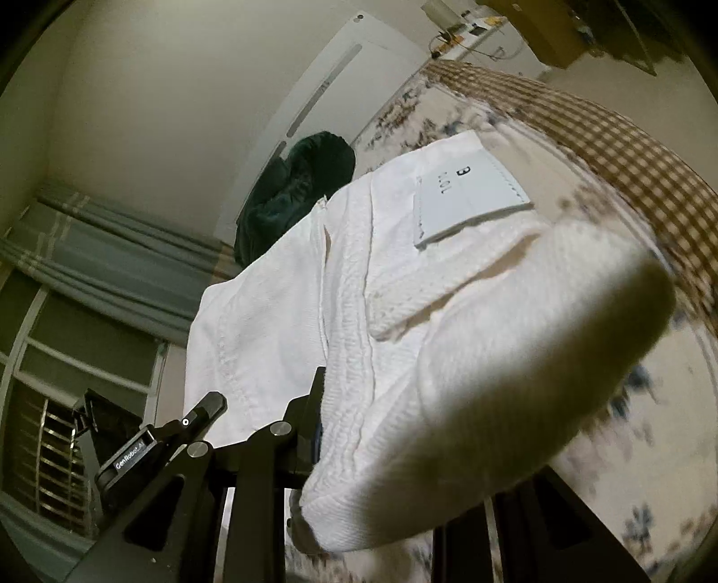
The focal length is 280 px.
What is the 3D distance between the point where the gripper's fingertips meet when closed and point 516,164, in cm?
43.8

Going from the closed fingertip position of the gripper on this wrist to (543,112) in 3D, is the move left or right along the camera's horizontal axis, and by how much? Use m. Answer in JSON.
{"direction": "right", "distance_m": 0.333}

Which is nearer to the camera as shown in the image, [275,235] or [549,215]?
[549,215]

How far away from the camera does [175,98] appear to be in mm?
952

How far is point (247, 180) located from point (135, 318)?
3.355 ft

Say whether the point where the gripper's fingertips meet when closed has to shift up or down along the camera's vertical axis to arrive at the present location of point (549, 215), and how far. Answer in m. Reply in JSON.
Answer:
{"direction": "up", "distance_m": 0.152}

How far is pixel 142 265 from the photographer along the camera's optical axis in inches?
51.79

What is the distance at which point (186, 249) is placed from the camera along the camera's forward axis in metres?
1.607

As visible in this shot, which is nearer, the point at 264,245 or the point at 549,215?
the point at 549,215

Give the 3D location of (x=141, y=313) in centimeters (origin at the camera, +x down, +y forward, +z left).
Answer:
(6.2, 116.4, 118.4)

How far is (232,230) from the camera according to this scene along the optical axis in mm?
1708

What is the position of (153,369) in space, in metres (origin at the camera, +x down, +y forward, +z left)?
(0.390, 1.244, 1.189)

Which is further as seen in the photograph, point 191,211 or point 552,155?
point 191,211

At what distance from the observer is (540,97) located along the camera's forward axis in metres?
0.337

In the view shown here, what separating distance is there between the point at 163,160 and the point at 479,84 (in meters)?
1.701

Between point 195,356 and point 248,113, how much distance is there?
149.5 centimetres

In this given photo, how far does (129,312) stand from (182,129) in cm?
106.6

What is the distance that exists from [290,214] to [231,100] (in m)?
0.823

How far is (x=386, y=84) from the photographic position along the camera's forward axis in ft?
3.416

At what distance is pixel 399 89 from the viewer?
1.020m

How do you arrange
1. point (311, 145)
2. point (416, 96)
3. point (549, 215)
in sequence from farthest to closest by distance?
1. point (311, 145)
2. point (416, 96)
3. point (549, 215)

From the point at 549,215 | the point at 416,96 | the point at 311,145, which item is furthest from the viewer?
the point at 311,145

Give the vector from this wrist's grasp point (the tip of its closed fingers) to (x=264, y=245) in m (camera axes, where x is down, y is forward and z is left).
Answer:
(-0.258, 0.898, 0.372)

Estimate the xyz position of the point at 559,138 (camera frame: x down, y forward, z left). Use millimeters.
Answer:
(-260, 294, -317)

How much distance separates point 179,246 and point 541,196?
195.7cm

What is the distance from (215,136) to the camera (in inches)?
47.18

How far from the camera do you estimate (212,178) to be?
139.8cm
